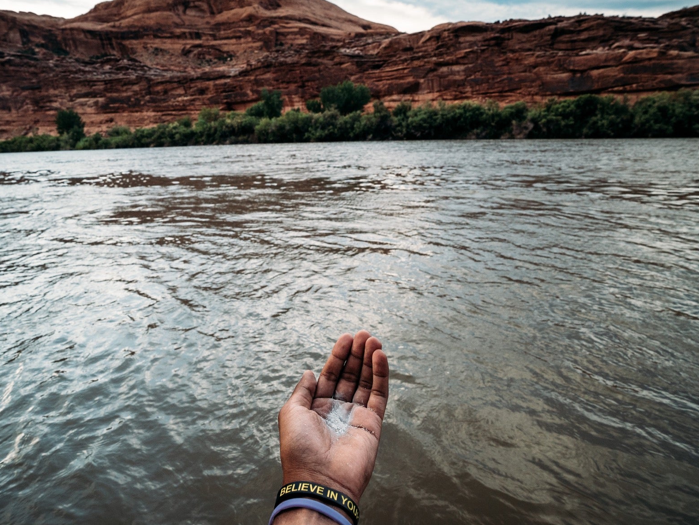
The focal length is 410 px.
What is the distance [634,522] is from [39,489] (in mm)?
2179

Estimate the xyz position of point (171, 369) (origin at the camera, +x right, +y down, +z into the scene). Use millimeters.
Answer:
(-1046, 625, 2368)

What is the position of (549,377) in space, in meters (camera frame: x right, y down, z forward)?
(1.06, 0.61, 2.24)

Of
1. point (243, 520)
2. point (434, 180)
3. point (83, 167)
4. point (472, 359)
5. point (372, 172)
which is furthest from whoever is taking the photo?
point (83, 167)

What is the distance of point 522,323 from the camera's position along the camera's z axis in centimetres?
284

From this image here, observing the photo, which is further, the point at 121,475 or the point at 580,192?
the point at 580,192

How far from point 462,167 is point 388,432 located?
41.8 feet

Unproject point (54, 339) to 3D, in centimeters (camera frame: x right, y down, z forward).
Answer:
(-199, 51, 269)

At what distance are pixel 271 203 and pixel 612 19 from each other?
5639 centimetres

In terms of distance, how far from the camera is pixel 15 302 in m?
3.29

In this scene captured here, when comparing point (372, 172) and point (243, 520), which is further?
point (372, 172)

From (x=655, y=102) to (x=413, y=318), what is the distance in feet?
125

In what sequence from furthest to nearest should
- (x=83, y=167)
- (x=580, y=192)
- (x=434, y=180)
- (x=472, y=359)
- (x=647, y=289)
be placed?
(x=83, y=167) > (x=434, y=180) > (x=580, y=192) > (x=647, y=289) > (x=472, y=359)

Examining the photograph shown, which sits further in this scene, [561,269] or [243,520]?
[561,269]

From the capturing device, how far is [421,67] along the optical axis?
52488mm

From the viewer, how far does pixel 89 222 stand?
6426mm

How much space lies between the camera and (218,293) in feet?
11.3

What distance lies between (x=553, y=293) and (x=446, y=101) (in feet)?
171

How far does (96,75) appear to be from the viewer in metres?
64.7

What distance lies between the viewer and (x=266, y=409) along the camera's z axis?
205 centimetres

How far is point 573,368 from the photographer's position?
7.54ft

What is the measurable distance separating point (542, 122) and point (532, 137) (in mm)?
1309

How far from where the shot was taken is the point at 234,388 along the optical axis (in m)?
2.21
